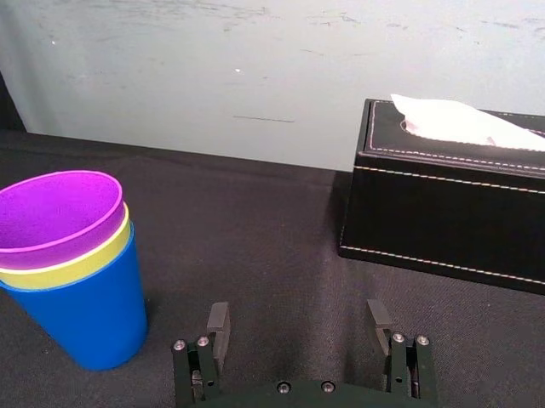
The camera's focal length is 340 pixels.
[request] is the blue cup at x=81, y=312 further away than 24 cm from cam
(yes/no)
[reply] no
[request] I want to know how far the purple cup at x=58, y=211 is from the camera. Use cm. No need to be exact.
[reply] 18
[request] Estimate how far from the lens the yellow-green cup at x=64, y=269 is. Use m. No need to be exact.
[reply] 0.14
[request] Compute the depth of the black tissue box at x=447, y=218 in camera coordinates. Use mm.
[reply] 234
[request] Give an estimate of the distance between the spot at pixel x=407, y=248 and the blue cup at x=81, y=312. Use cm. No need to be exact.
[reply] 22
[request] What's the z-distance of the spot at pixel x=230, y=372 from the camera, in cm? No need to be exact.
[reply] 20
